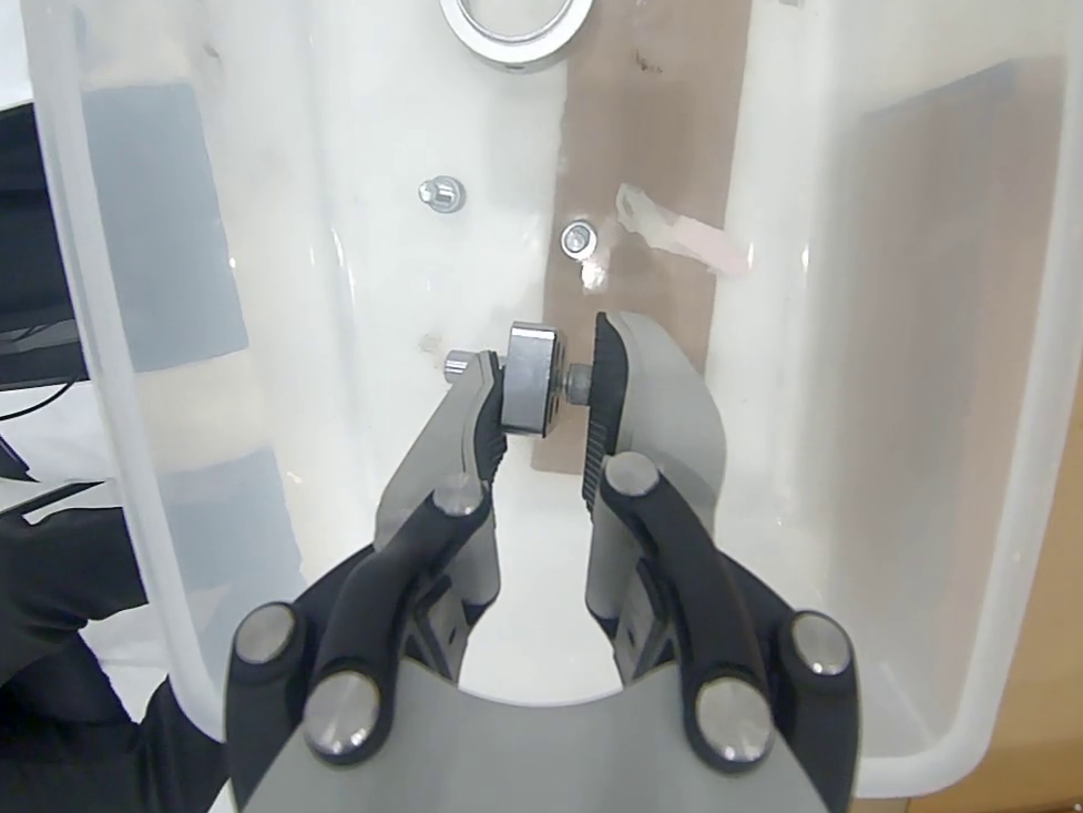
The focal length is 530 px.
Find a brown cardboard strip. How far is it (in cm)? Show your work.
Pixel: (668, 17)
Edges: (568, 94), (738, 106)
Span in pixels = sqrt((738 - 568)^2 + (106 - 94)^2) = 170 px
Physical span ≈ 5.6 cm
Depth = focal length * physical span / span in pixels = 530 * 5.6 / 170 = 17.5 cm
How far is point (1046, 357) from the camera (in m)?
0.094
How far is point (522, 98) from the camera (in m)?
0.180
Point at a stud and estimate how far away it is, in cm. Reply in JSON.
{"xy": [530, 390], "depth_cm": 12.0}
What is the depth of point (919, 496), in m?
0.137
